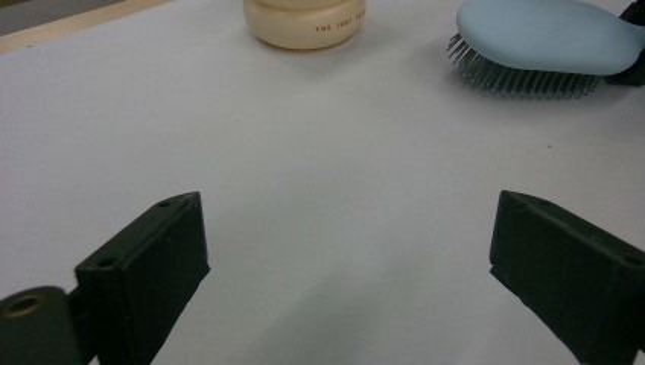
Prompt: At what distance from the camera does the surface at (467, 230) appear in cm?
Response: 16.3

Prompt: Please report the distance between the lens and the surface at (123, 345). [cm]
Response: 6.3

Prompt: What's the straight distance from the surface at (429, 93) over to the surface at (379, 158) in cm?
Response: 7.6

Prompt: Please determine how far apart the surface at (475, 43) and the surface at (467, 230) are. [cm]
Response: 13.1

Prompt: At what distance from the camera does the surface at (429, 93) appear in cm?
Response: 23.3

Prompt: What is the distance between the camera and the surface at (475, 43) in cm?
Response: 21.7

